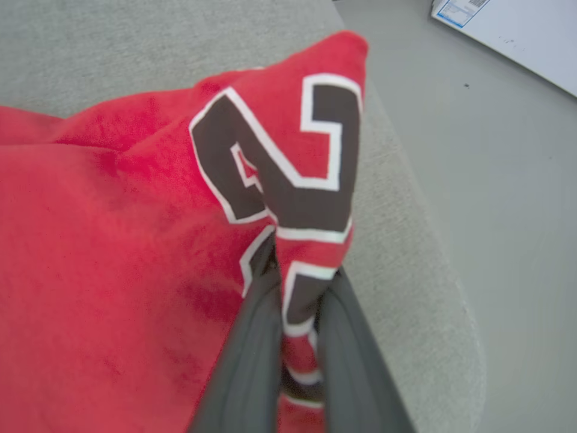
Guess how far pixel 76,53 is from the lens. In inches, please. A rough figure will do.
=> About 6 inches.
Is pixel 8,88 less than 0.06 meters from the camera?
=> Nope
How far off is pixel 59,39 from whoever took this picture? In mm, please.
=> Estimated at 155 millimeters.
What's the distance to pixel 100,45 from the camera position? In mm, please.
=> About 159 millimeters from the camera.
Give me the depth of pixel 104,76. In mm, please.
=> Looks like 156 millimeters.
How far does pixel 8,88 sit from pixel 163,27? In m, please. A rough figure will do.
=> It's about 0.09 meters.
